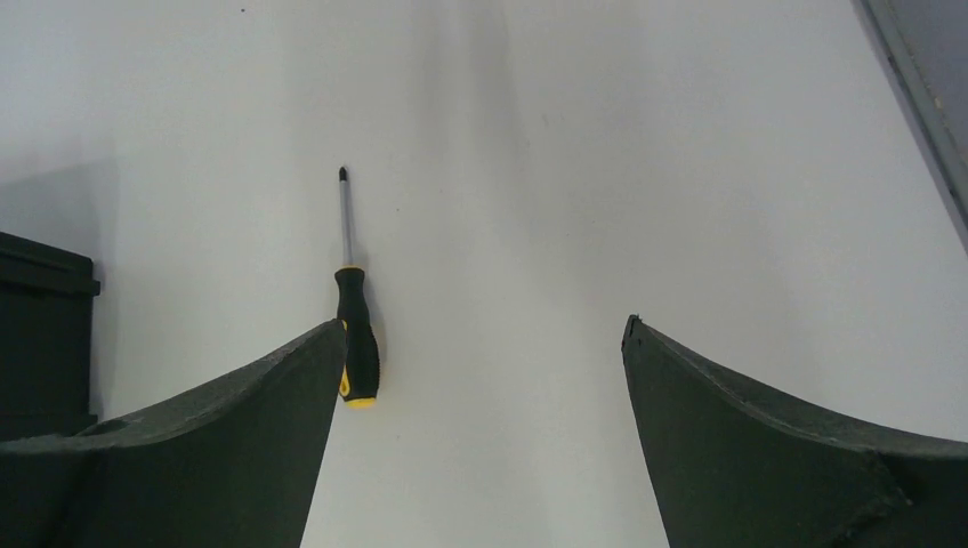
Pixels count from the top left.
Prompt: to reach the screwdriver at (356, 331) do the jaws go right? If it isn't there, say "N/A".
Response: no

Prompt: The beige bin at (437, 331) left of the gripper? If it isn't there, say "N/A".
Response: N/A

